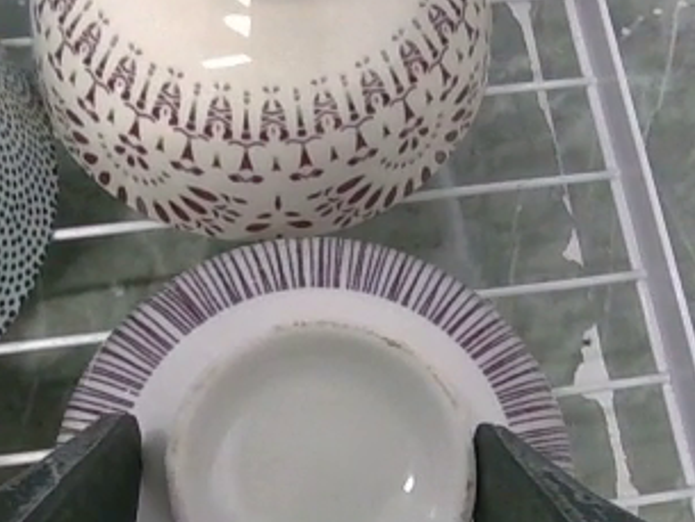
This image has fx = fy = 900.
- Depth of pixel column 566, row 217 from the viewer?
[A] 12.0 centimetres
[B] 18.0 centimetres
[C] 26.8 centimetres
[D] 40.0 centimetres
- C
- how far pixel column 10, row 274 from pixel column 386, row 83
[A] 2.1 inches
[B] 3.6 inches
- B
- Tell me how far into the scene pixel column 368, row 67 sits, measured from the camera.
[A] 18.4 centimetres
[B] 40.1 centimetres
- A
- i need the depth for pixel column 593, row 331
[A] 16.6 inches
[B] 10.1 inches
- B
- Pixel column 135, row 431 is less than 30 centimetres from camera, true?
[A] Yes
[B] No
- A
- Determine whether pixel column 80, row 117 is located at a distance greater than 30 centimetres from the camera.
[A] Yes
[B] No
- B
